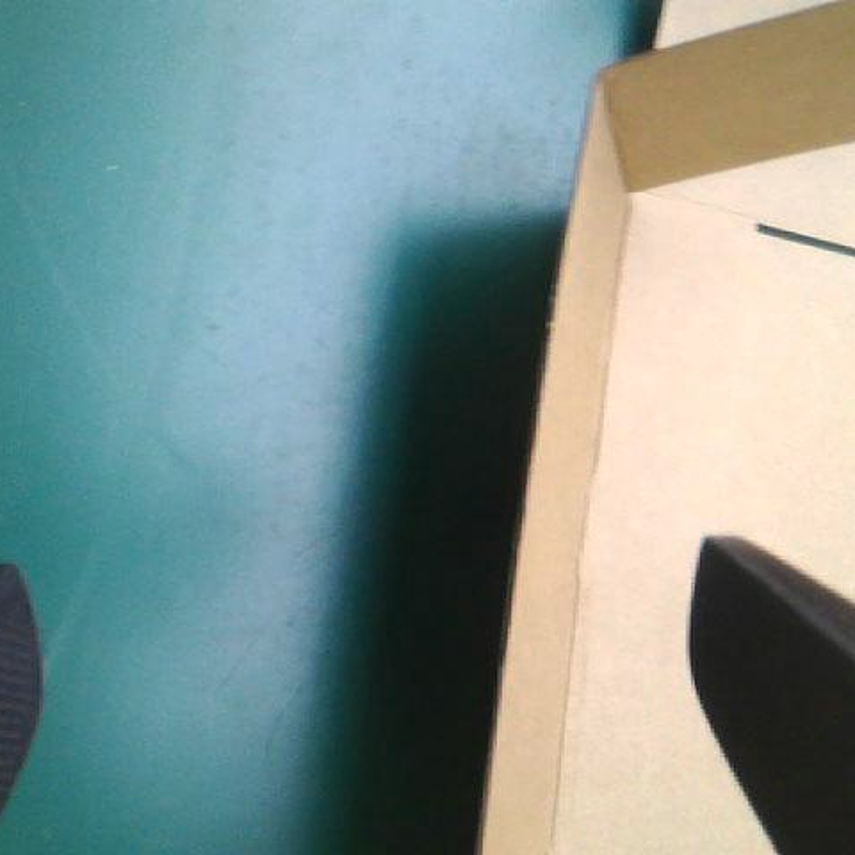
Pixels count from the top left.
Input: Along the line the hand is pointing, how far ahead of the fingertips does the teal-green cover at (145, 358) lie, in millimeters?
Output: 154 millimeters
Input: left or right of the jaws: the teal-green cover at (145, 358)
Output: Left
